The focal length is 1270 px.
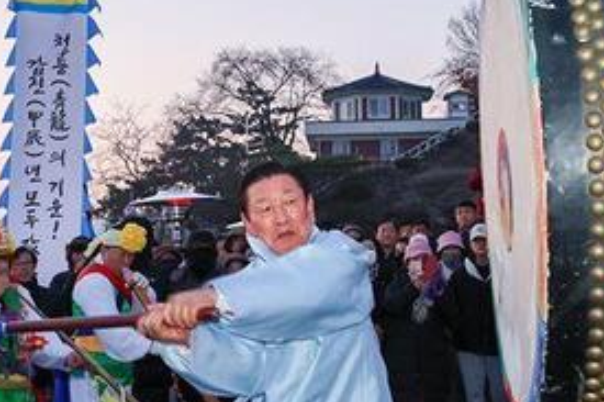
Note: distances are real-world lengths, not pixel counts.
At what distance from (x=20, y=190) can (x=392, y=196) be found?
2784cm

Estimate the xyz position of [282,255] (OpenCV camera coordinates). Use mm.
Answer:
(-44, 121, 2791)

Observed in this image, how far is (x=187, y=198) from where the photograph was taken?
2155cm

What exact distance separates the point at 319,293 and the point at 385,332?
19.8 ft

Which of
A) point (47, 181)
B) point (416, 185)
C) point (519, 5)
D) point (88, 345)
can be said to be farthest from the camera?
point (416, 185)

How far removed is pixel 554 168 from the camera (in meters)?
2.41

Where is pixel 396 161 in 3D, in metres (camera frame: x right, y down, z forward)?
(3.09, -1.28, 41.57)

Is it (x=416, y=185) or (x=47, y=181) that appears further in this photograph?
(x=416, y=185)

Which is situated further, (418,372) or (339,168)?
(339,168)

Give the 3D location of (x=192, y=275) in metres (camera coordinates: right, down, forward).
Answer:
(-0.77, 0.53, 8.93)

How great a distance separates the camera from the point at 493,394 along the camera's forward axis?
8603 mm

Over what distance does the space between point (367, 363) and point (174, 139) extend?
153 feet

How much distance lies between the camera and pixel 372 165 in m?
41.7

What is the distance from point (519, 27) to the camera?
2.63 metres

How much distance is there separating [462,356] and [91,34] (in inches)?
183

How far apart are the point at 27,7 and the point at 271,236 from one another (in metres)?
8.63

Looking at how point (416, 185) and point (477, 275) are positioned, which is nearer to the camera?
point (477, 275)

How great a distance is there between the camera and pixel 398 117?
205 ft

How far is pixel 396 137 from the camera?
57294 millimetres

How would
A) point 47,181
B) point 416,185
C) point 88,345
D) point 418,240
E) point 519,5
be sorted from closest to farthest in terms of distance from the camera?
point 519,5 < point 88,345 < point 418,240 < point 47,181 < point 416,185

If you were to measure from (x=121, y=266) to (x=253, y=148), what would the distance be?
43439mm

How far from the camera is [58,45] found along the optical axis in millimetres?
11049

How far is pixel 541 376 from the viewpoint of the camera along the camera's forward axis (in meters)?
2.54
